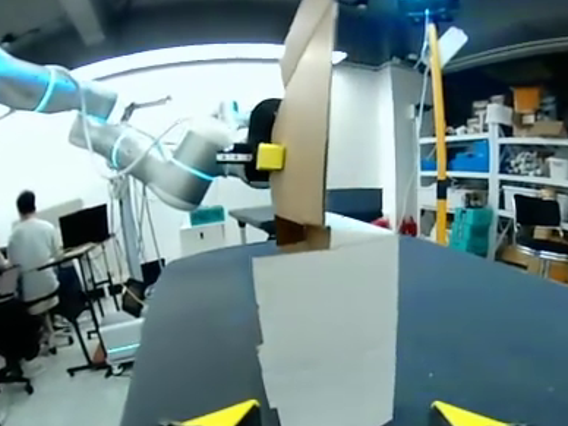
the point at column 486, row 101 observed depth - 2.71 m
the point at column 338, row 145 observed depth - 3.61 m
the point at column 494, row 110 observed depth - 2.32 m
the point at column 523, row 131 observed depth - 2.09 m
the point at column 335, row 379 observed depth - 0.16 m
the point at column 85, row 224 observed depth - 1.71 m
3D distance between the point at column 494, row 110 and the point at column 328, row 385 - 3.10 m
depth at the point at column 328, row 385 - 0.16 m
